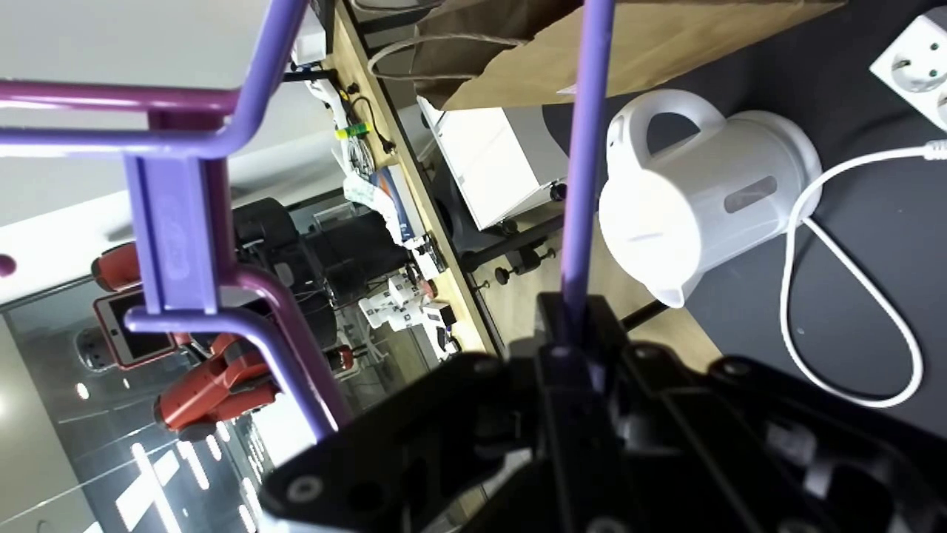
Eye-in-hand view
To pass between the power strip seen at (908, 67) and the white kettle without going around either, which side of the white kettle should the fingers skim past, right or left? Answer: Right.
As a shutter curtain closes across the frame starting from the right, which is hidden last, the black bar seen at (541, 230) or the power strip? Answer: The black bar.
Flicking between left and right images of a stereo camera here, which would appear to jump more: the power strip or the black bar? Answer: The power strip.
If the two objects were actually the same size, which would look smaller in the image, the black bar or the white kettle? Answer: The black bar.
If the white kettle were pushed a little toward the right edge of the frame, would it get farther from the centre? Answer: Yes.
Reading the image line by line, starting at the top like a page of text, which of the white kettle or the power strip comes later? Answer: The white kettle.
